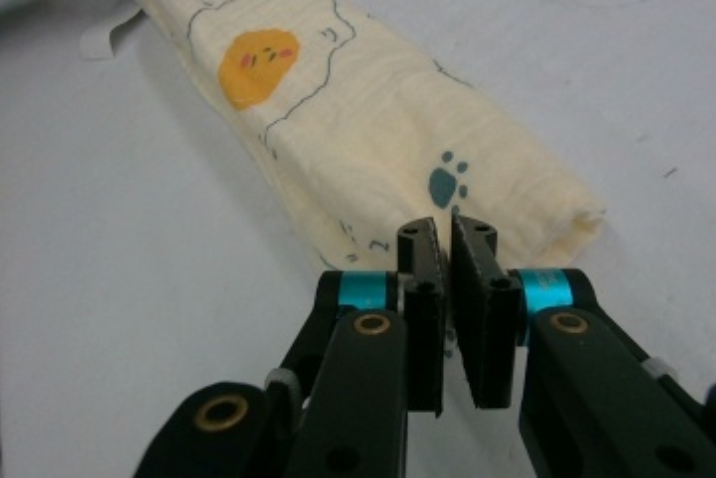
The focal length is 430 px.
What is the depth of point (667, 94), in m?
0.14
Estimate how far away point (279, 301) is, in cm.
14.1
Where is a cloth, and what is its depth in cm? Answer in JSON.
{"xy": [384, 146], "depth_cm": 14.4}
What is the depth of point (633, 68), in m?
0.15
